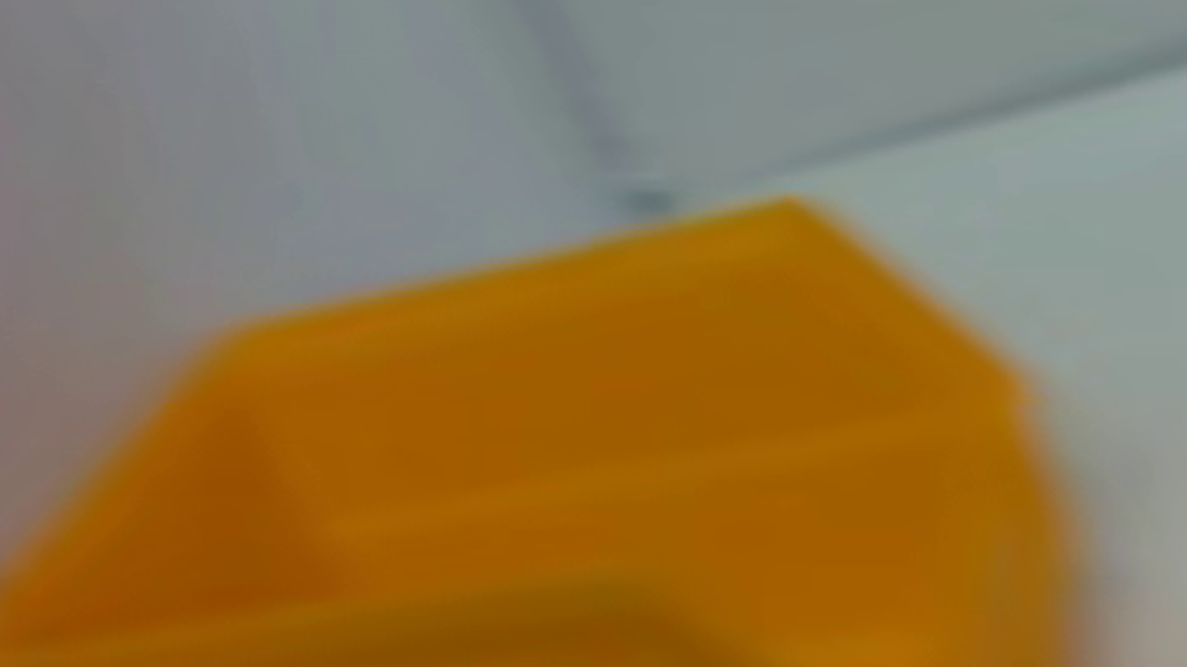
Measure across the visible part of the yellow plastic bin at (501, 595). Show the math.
Actual size ≈ 24.8 cm
Edge pixels: (18, 566), (1068, 566)
Size in pixels = 1068 − 18 = 1050 px
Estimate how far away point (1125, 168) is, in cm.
69.8
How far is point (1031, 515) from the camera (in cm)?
47.6
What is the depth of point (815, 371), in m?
0.488
